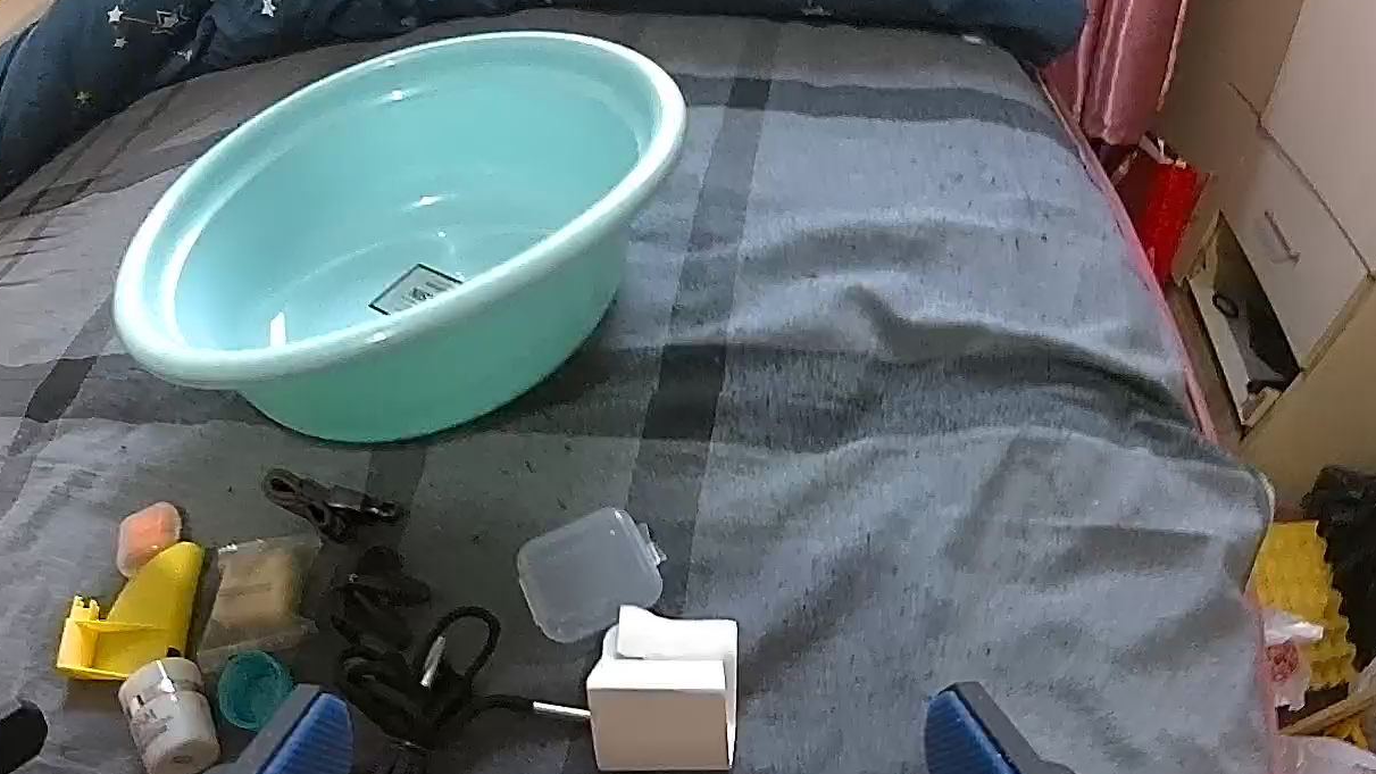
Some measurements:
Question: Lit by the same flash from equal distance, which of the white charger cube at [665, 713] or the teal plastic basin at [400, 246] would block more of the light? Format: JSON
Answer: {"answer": "the teal plastic basin"}

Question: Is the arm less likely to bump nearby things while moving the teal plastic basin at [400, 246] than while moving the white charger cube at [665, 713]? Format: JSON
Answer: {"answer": "no"}

